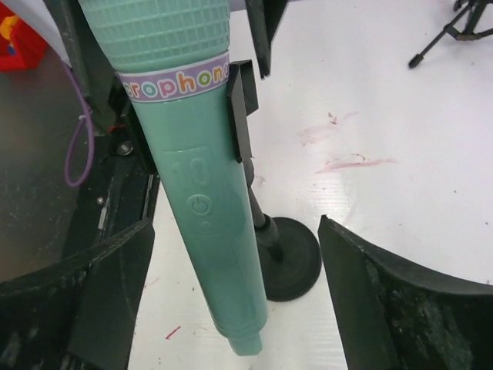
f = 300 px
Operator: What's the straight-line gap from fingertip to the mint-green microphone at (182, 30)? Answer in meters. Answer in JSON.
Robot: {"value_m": 0.089}
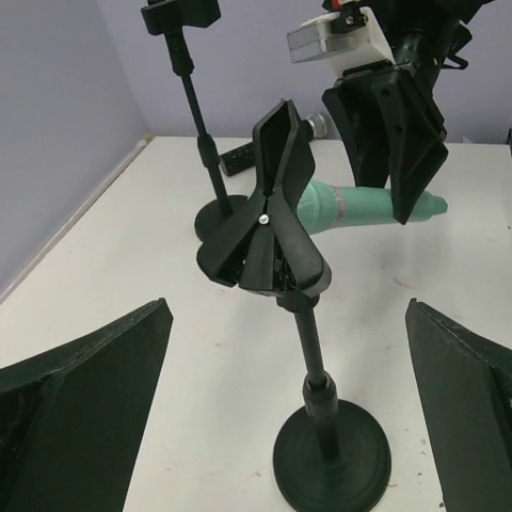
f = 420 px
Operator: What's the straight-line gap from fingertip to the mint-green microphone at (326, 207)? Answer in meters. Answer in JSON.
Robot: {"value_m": 0.180}
